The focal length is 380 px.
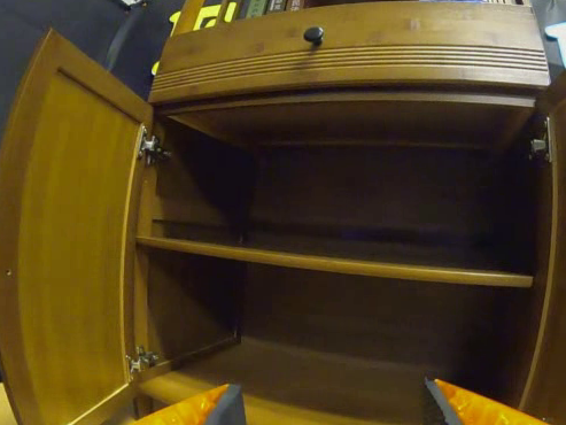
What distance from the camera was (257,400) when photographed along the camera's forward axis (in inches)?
22.56

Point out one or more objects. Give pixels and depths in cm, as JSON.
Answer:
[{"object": "tall wooden shoe cabinet", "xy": [350, 179], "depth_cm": 76.8}]

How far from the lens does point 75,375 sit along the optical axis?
0.392m

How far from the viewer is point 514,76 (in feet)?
1.081

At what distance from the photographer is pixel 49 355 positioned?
0.353m

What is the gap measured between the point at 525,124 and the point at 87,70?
1.880ft

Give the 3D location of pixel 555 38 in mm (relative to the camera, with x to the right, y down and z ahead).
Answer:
(817, -634, 789)

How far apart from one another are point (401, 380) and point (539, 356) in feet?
1.472

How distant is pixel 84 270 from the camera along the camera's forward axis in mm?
430

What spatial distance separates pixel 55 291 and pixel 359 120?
1.609ft

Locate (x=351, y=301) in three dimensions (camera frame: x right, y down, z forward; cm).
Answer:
(15.0, 22.5, 78.4)

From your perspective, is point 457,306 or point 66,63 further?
point 457,306

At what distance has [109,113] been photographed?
0.447 m

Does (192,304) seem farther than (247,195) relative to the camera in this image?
No

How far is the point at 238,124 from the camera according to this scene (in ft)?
1.988

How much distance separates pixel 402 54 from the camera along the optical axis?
39.2 centimetres

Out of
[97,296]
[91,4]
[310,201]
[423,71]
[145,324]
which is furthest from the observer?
[91,4]

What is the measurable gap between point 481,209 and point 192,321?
0.637 m
